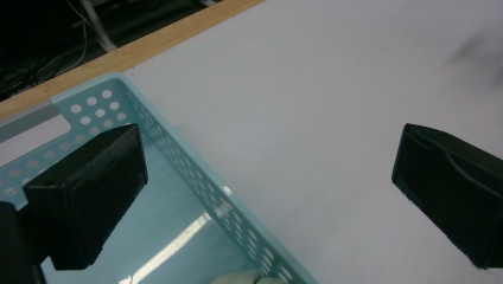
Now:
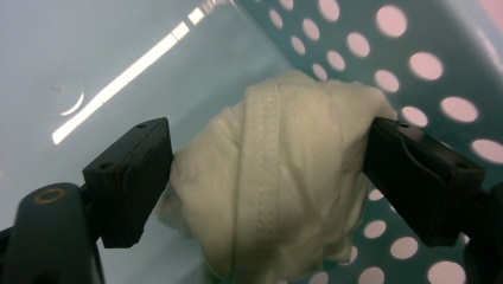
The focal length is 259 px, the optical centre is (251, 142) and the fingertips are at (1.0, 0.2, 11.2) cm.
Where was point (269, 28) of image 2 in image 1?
[239, 245]
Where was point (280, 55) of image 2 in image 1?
[247, 260]
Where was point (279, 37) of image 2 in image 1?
[244, 250]
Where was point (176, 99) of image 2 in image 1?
out of view
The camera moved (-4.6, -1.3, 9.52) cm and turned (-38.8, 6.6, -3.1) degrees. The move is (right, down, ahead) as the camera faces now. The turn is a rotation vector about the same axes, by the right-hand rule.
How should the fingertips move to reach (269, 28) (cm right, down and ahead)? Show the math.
Same point in image 1: (239, 245)
Lens distortion: small
With the camera's turn undone = (239, 245) rotated by (38.8, -6.6, 3.1) degrees = (208, 61)
Disparity in x = 208 - 269 = -61 px
Pixels from centre = 208 - 251 = -43 px
Depth = (focal length × move right - pixels from centre × move ahead) / disparity = (259 × (-4.6) - (-43) × 9.52) / (-61) = (-1191.4 - (-409.36)) / (-61) = -782.04 / (-61) = 12.8 cm
Right of the camera = (x - centre x) × depth / focal length = (269 - 251) × 12.8 / 259 = 0.9 cm
Down from the camera = (y - centre y) × depth / focal length = (28 - 142) × 12.8 / 259 = -5.6 cm
Offset = (right, down, depth) - fingertips = (0.9, -5.6, 12.8) - (1.0, 0.2, 11.2) = (-0.1, -5.8, 1.6) cm
Between the fingers? no
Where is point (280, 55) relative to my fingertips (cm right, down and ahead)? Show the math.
Same point in image 1: (247, 260)
Lens distortion: small
With the camera's turn undone = (247, 260) rotated by (38.8, -6.6, 3.1) degrees = (216, 75)
Disparity in x = 216 - 280 = -64 px
Pixels from centre = 216 - 251 = -35 px
Depth = (focal length × move right - pixels from centre × move ahead) / disparity = (259 × (-4.6) - (-35) × 9.52) / (-64) = (-1191.4 - (-333.2)) / (-64) = -858.2 / (-64) = 13.4 cm
Right of the camera = (x - centre x) × depth / focal length = (280 - 251) × 13.4 / 259 = 1.5 cm
Down from the camera = (y - centre y) × depth / focal length = (55 - 142) × 13.4 / 259 = -4.5 cm
Offset = (right, down, depth) - fingertips = (1.5, -4.5, 13.4) - (1.0, 0.2, 11.2) = (0.5, -4.7, 2.2) cm
Between the fingers? no
